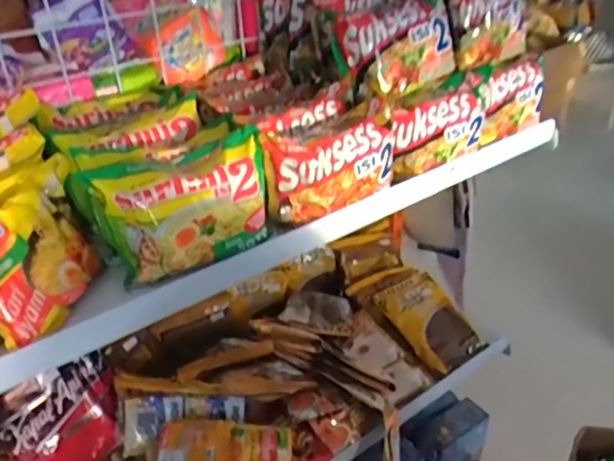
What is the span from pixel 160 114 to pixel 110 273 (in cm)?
18.4

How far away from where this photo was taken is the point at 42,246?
1.532 feet

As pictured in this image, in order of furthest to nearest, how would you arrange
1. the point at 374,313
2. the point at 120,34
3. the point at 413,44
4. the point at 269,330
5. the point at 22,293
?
the point at 374,313, the point at 269,330, the point at 120,34, the point at 413,44, the point at 22,293

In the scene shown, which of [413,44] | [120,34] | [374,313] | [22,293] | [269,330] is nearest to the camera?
[22,293]

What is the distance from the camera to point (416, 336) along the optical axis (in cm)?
94.3

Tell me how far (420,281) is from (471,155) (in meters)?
0.364

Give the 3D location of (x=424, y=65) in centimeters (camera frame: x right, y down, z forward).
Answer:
(13.6, -19.2, 65.4)

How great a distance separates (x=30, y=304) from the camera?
1.437 ft

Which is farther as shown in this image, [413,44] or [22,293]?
[413,44]

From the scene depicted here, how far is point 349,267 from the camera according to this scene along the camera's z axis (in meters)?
1.020

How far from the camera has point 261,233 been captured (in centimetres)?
54.4

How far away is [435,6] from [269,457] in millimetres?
595

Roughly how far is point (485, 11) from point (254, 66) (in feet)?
1.006

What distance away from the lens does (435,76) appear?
67.4 centimetres

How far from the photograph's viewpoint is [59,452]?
696 millimetres

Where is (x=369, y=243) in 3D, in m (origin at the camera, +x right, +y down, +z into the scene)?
(0.117, 0.024, 1.051)

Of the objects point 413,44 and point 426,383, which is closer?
point 413,44

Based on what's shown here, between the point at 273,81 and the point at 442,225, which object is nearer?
the point at 273,81

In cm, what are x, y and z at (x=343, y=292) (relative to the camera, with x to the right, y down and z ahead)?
(6.7, 11.5, 104.1)

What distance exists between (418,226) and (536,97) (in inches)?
15.04

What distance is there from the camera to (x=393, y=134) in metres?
0.599

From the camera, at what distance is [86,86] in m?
0.678

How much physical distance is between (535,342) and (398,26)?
127.8 centimetres
